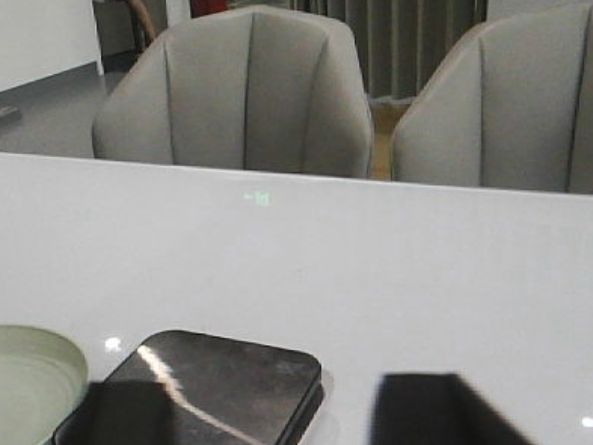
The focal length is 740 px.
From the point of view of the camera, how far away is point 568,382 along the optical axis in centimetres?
54.8

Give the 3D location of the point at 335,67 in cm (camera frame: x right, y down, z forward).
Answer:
(6.3, -25.1, 120.7)

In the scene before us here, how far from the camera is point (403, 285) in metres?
0.689

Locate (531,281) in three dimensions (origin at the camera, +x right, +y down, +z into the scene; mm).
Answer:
(213, 54, 691)

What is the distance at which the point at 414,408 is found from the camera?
0.360 ft

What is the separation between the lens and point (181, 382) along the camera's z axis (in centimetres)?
49.1

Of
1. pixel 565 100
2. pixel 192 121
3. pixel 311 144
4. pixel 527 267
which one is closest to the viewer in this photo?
pixel 527 267

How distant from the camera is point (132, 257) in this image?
2.516 feet

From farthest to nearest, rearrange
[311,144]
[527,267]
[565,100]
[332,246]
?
[311,144] > [565,100] > [332,246] > [527,267]

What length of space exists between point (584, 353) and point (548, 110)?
663mm

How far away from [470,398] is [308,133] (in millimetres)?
1154

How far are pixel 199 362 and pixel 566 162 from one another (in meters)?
0.842

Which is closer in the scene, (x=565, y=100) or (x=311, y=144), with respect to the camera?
(x=565, y=100)

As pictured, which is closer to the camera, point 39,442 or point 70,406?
point 39,442

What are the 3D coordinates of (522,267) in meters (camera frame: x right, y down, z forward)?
(0.213, 0.043, 0.717)

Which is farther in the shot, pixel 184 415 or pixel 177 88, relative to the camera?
pixel 177 88

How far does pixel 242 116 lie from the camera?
4.403ft

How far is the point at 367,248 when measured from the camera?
76.7cm

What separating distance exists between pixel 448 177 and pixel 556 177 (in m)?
0.165

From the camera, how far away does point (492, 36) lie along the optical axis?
46.26 inches

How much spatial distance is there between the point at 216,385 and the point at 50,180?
23.86 inches

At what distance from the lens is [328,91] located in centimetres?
120.6

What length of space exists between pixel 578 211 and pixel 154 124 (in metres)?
0.760
